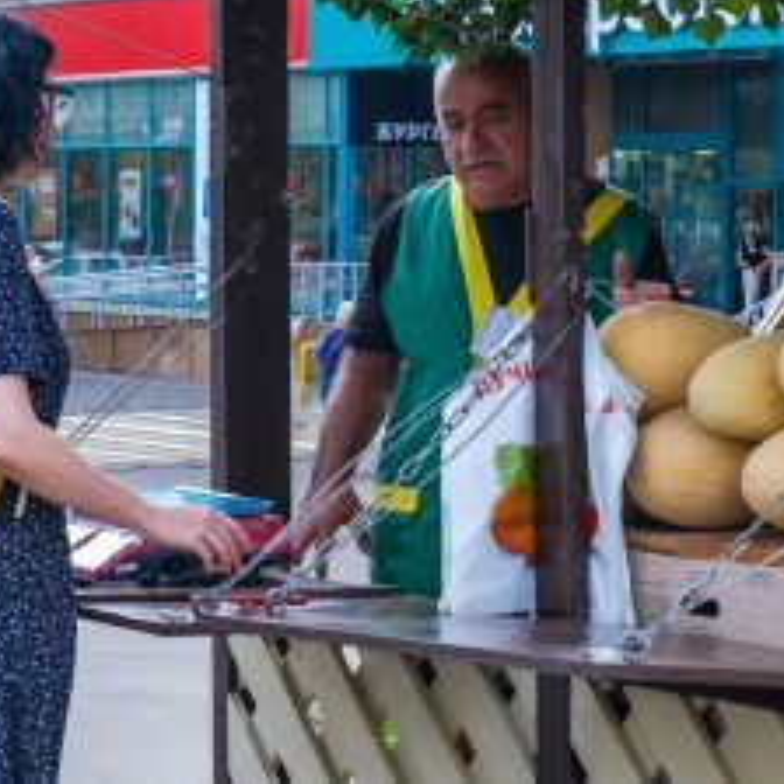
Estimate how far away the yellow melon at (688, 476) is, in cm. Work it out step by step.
Edge pixels: (629, 469), (741, 468)
True size ≈ 18.3 cm
Apparent size = √((741 − 629)² + (469 − 468)²) = 112 px
Focal length ≈ 3080 px
Distance = focal length × true size ÷ apparent size = 3080 × 18.3 ÷ 112 = 503.2 cm
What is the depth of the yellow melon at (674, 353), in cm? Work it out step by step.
Edge pixels: (625, 379), (734, 318)
True size ≈ 21.7 cm
Apparent size = √((734 − 625)² + (379 − 318)²) = 125 px
Distance = focal length × true size ÷ apparent size = 3080 × 21.7 ÷ 125 = 534.7 cm
